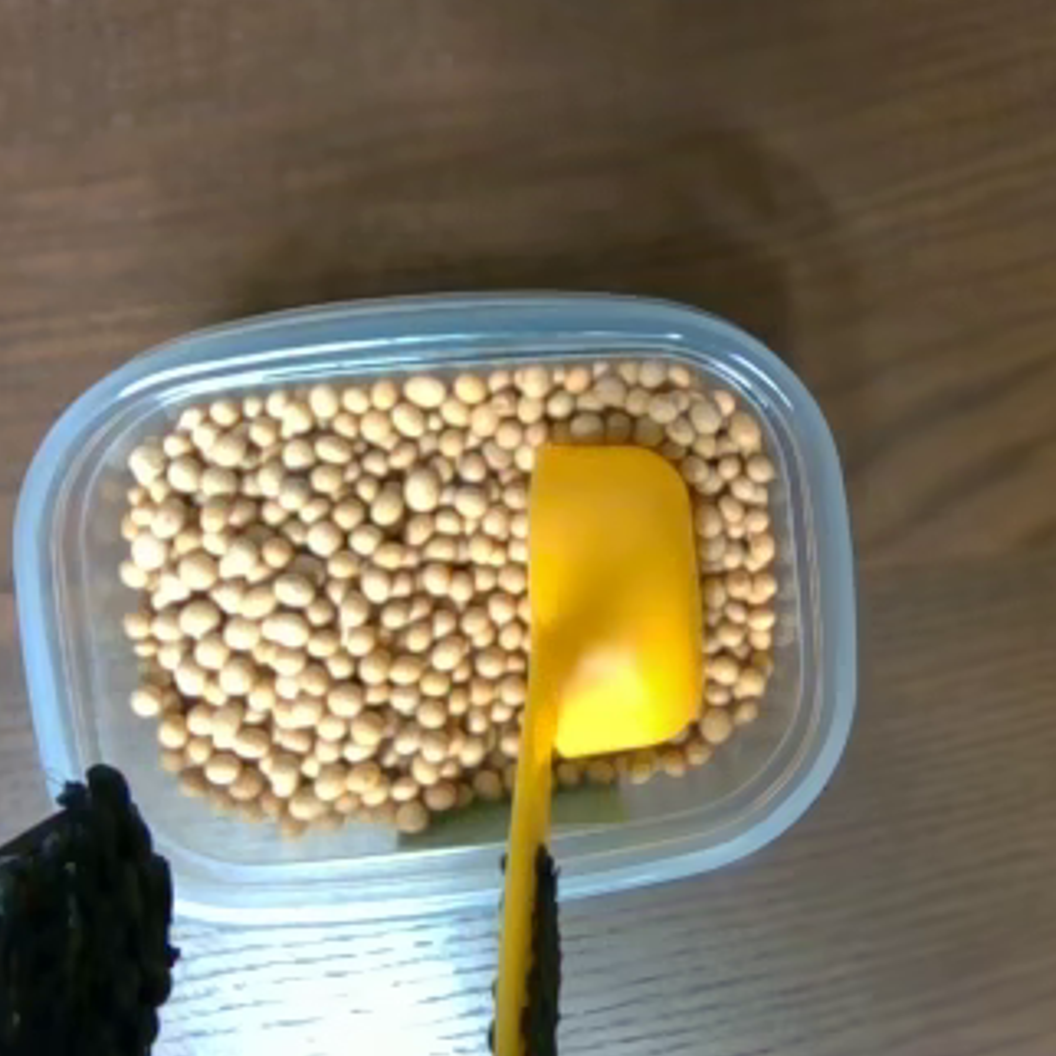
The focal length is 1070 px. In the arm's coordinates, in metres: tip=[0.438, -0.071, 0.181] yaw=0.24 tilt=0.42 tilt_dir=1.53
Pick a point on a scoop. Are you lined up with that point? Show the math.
Scoop: pixel (614, 552)
Where the gripper would land: (581, 630)
Error right in the picture ≈ 0.006 m
Error up in the picture ≈ 0.014 m
Picture right, in the arm's axes = (cos(yaw), sin(yaw)) = (cos(0.24), sin(0.24)) = (0.971, 0.238)
Picture up, in the arm's axes = (-sin(yaw), cos(yaw)) = (-0.238, 0.971)
Move = error right × picture right + error up × picture up = 0.006 × (0.971, 0.238) + 0.014 × (-0.238, 0.971) = (0.002, 0.015) m
Goal = tip + move = (0.438, -0.071) + (0.002, 0.015) = (0.440, -0.056) m
Distance to move = √(0.002² + 0.015²) = 0.015 m
Lined up (within 0.02 m)? 0.015 < 0.02, so yes
